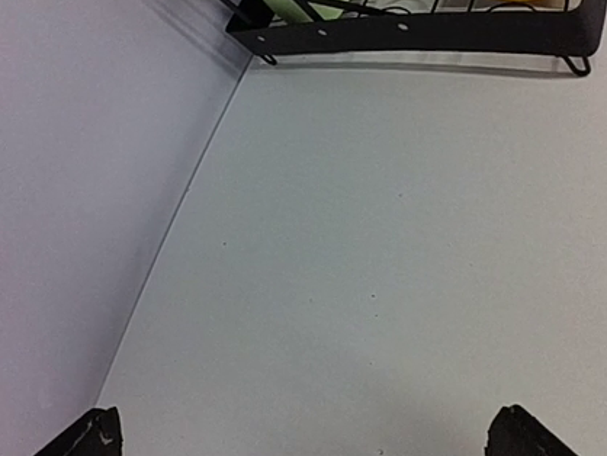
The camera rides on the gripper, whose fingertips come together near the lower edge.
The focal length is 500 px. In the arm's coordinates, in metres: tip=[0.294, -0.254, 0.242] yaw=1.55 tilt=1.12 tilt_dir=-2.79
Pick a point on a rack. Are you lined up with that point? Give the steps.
Rack: at (436, 35)
Spot straight below the gripper: (542, 438)
Gap right in the image ~ -0.007 m
Gap up in the image ~ 0.296 m
Image right, in the arm's axes = (cos(yaw), sin(yaw)) = (cos(1.55), sin(1.55)) = (0.021, 1.000)
Image up, in the arm's axes = (-sin(yaw), cos(yaw)) = (-1.000, 0.021)
Move = gap right * image right + gap up * image up = -0.007 * (0.021, 1.000) + 0.296 * (-1.000, 0.021) = (-0.296, -0.001) m
Goal = tip + move = (0.294, -0.254) + (-0.296, -0.001) = (-0.002, -0.255) m
Distance to move = sqrt((-0.296)**2 + (-0.001)**2) = 0.296 m
Lined up (within 0.02 m)? 0.296 >= 0.02, so no
